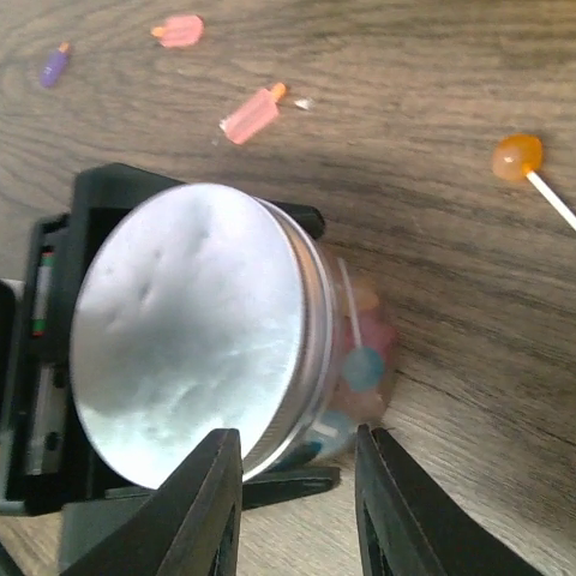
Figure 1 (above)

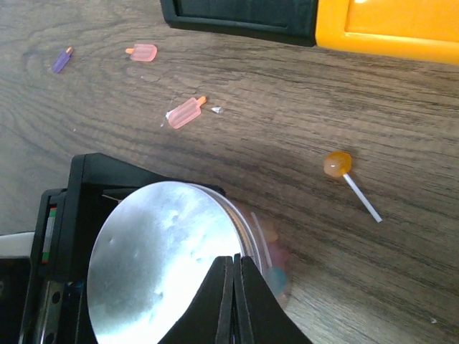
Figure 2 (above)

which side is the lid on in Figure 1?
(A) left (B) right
(A) left
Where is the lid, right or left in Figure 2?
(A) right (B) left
(B) left
